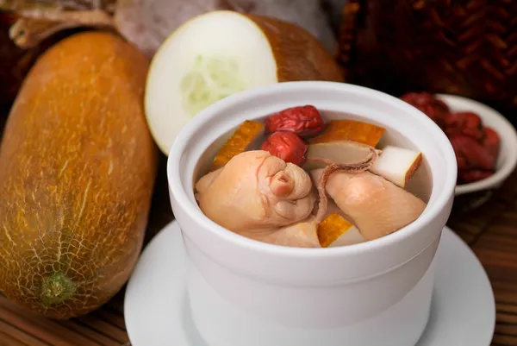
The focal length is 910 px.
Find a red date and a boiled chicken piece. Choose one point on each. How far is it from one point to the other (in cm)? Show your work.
Red date: at (296, 122), depth ≈ 42.0 cm
Boiled chicken piece: at (256, 194), depth ≈ 38.1 cm
Difference in the image plane ≈ 3.7 cm
Depth difference = 42.0 − 38.1 = 3.9 cm
Total distance = √(difference in the image plane² + depth difference²) = √(3.7² + 3.9²) = 5.4 cm
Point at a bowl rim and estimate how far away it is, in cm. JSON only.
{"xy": [304, 252], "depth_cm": 35.1}
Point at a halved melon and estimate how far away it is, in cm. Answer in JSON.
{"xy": [226, 65], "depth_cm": 50.0}
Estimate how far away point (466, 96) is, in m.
0.57
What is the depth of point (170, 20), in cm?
58.2
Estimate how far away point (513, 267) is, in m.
0.48
